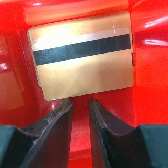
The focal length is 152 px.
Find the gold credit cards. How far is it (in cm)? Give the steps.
Pixel: (83, 73)
Edge pixels: (34, 64), (132, 48)
Size in pixels = sqrt((132 - 34)^2 + (64 - 48)^2) = 99 px
Real size: about 8.7 cm
Depth = focal length * real size / size in pixels = 152 * 8.7 / 99 = 13.4 cm
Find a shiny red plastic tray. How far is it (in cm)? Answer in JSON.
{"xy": [163, 56], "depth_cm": 10.5}
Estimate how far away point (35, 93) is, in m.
0.15
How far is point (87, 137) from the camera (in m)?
0.16
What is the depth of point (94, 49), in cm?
13.0
